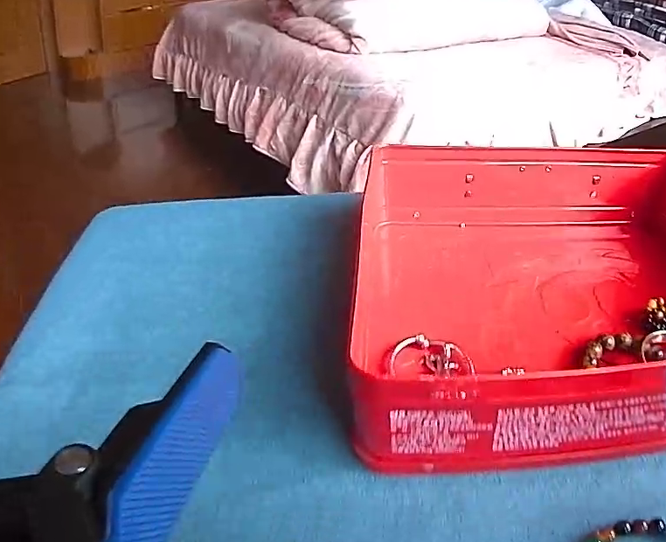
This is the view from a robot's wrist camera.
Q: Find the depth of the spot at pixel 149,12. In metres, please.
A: 2.900 metres.
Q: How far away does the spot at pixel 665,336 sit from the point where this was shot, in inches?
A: 10.6 inches.
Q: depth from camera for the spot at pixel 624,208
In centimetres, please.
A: 38.6 centimetres.
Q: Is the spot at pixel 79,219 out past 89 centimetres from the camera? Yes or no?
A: Yes.
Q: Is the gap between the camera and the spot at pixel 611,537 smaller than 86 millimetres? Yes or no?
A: No.
